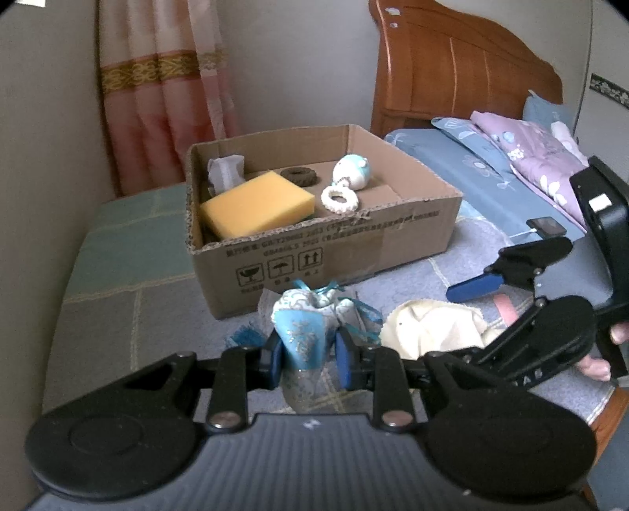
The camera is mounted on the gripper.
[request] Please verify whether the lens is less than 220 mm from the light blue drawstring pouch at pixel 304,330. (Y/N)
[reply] Y
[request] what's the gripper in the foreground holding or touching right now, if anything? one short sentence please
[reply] it looks like it has a light blue pouch with ribbon ties between its fingers.
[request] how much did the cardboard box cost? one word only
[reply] unknown
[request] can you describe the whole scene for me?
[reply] a black gripper is in the foreground over a bed or couch covered with a grey and green cover, where an open cardboard box holds a yellow sponge and a few small items. a second black gripper reaches in from the right near a cream cloth, with part of a person's hand visible beside it. behind them there's a bed with a wooden headboard, blue bedding and pillows, and a pink curtain hangs on the left.
